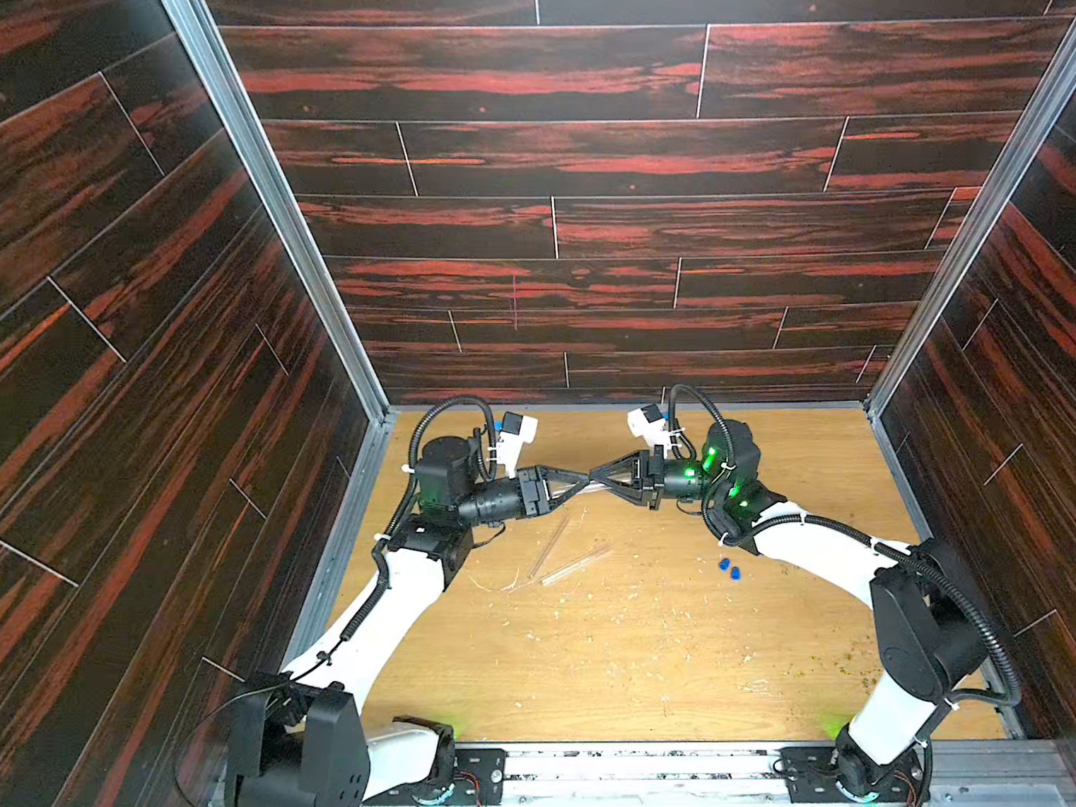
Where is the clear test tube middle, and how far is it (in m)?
(562, 527), 1.010 m
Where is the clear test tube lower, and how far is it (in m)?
(602, 554), 0.978 m
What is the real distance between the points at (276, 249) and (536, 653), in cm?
82.1
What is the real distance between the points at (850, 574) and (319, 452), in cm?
94.8
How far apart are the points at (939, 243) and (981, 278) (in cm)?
9.5
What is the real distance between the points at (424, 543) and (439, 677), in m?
0.367
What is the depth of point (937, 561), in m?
0.487
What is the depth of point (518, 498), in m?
0.676
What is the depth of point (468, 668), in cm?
85.0
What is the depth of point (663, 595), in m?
0.932
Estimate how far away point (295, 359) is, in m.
0.934
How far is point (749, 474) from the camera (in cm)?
66.3
